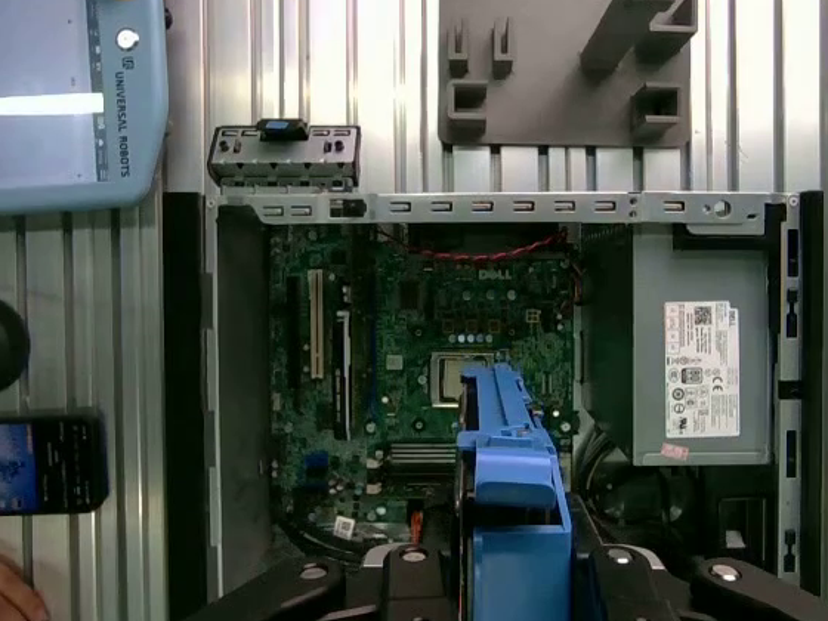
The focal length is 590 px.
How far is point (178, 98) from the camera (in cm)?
48.2
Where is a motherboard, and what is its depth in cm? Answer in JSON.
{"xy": [379, 317], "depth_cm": 46.8}
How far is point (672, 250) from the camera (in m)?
0.330
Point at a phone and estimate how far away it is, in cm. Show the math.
Location: (51, 454)
Edge pixels: (50, 415), (53, 511)
Size in the image = sqrt((53 - 50)^2 + (511 - 415)^2) = 96 px
Real size ≈ 7.9 cm
Depth = focal length * real size / size in the image = 590 * 7.9 / 96 = 48.6 cm
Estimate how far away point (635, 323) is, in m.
0.330
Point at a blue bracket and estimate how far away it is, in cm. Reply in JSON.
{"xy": [521, 561], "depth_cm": 12.2}
